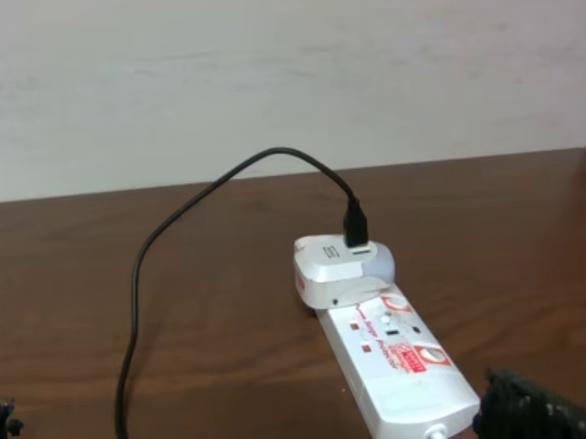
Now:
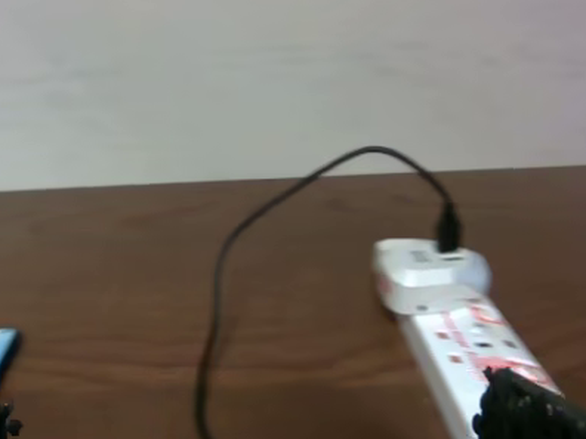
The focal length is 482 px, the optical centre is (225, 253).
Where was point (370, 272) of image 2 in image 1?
[292, 270]
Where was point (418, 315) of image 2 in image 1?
[331, 309]
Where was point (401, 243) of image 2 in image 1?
[318, 239]
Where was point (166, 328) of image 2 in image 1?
[89, 341]
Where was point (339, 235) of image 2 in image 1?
[262, 236]
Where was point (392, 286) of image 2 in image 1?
[305, 282]
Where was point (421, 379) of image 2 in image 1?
[337, 370]
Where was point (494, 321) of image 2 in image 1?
[402, 309]
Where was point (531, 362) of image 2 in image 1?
[435, 345]
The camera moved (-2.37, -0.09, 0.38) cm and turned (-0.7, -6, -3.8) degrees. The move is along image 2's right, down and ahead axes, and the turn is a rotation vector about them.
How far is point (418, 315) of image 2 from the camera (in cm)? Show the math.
Match in image 1: (331, 309)
Lens distortion: small
Without the rotation = (331, 309) rotated by (0.7, 6, 3.8) degrees = (381, 313)
Disparity in x = 381 - 418 = -37 px
Pixels from centre = 381 - 225 = 156 px
Depth = (focal length · move right - pixels from centre · move ahead) / disparity = (482 · (-2.37) - 156 · 0.38) / (-37) = (-1142.34 - 59.28) / (-37) = -1201.62 / (-37) = 32.5 cm
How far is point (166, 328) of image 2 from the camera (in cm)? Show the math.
Match in image 1: (89, 341)
Lens distortion: small
Without the rotation = (89, 341) rotated by (0.7, 6, 3.8) degrees = (137, 326)
Disparity in x = 137 - 166 = -29 px
Pixels from centre = 137 - 225 = -88 px
Depth = (focal length · move right - pixels from centre · move ahead) / disparity = (482 · (-2.37) - (-88) · 0.38) / (-29) = (-1142.34 - (-33.44)) / (-29) = -1108.9 / (-29) = 38.2 cm
